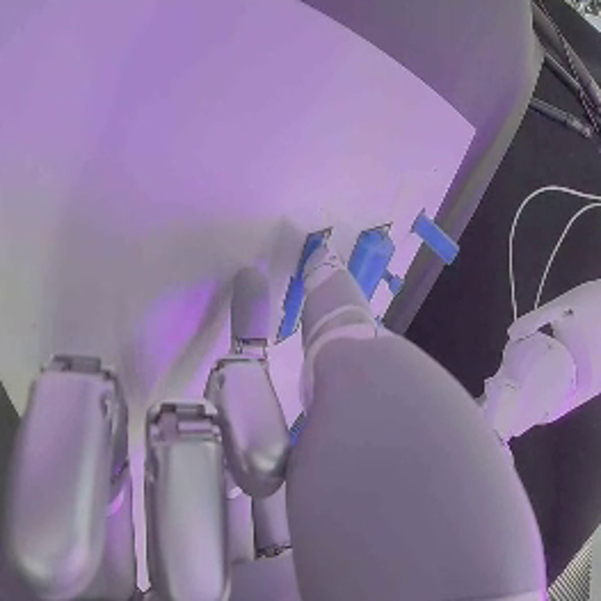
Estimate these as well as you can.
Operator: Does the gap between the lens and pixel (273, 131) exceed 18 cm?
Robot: no
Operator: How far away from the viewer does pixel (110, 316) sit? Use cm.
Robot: It's roughly 8.4 cm from the lens.
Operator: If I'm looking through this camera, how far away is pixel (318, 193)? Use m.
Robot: About 0.138 m from the camera.
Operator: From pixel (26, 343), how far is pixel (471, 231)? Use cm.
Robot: ~81.7 cm
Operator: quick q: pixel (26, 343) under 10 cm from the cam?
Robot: yes
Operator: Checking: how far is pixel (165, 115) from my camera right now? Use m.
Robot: Depth: 0.069 m.
